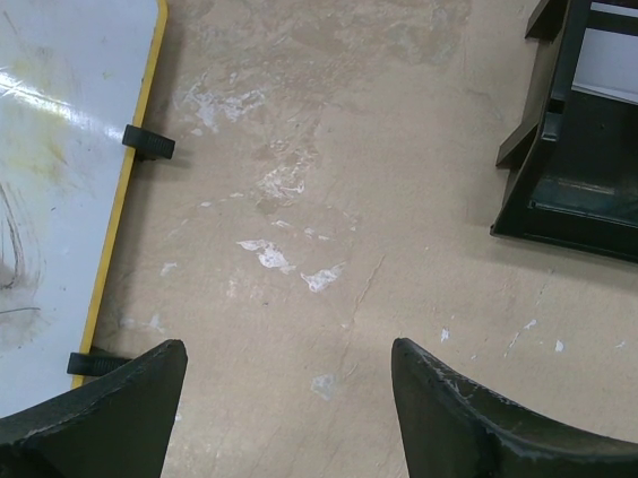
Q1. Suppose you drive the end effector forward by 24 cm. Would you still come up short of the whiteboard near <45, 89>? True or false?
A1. False

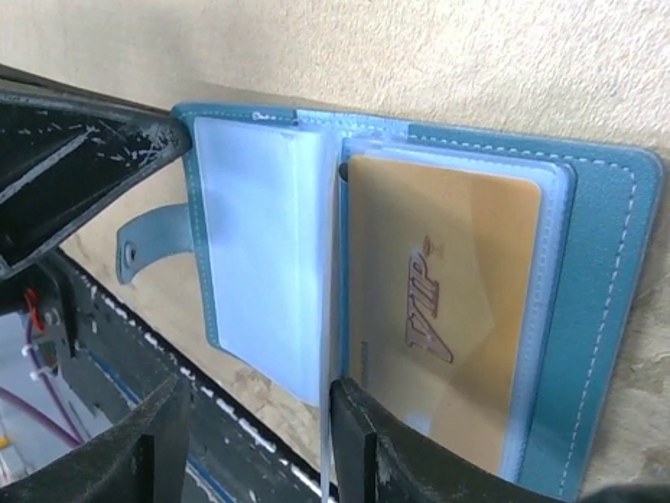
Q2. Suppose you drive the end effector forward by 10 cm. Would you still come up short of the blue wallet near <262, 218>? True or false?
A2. False

